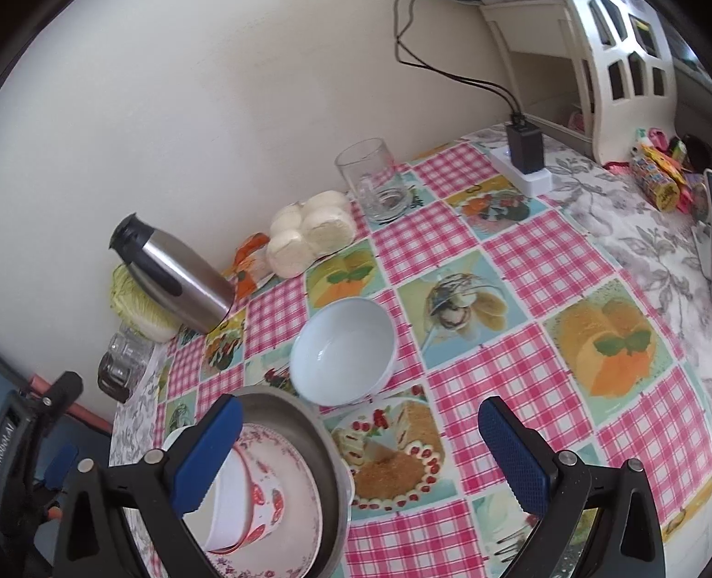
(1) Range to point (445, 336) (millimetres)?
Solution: 276 millimetres
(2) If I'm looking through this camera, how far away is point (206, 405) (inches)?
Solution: 15.2 inches
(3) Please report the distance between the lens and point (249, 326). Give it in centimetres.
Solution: 44.2 centimetres
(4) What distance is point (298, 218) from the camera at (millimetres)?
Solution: 449 millimetres
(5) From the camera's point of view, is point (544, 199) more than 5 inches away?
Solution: yes
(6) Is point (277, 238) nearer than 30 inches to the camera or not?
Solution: yes
